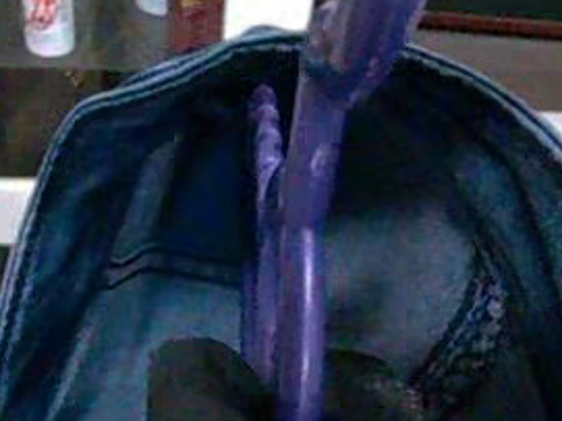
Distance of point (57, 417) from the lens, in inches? Around 5.8 inches.
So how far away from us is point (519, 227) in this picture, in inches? Roughly 4.9 inches from the viewpoint.
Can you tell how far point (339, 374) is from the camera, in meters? It's about 0.081 meters away.
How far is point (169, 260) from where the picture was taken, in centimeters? Point (169, 260) sits about 15.0 centimeters away.
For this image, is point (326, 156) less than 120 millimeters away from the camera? Yes
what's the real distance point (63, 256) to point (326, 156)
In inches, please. Best guess: 3.1 inches.
